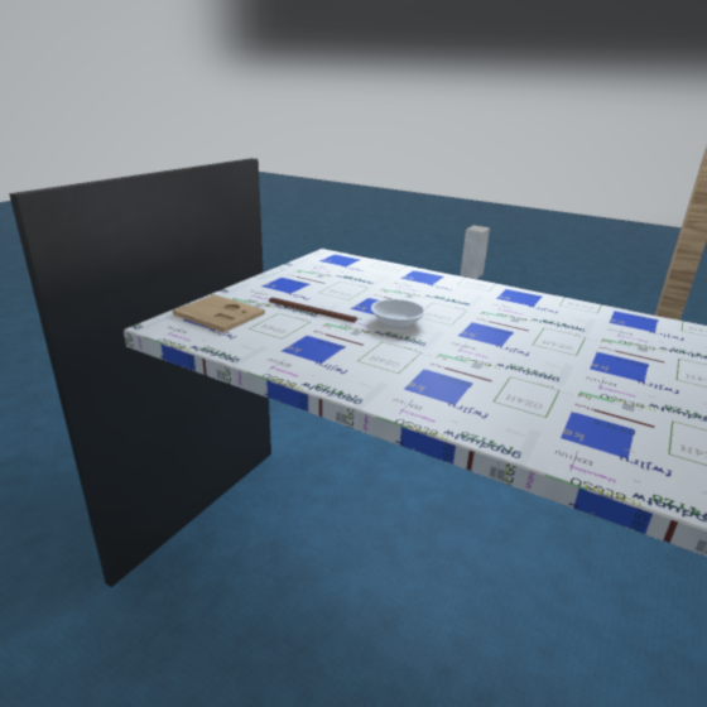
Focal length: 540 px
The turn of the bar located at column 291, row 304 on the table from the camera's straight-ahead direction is 63°.
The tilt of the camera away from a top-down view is 63°.
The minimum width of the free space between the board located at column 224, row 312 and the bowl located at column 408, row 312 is 173 millimetres.
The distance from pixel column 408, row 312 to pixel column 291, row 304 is 196 millimetres.
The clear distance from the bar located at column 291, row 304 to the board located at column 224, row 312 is 43 millimetres.
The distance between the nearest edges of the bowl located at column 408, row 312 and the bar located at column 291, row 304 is 27 millimetres.
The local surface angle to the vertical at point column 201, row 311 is 90°.
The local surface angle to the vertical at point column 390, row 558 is 90°.
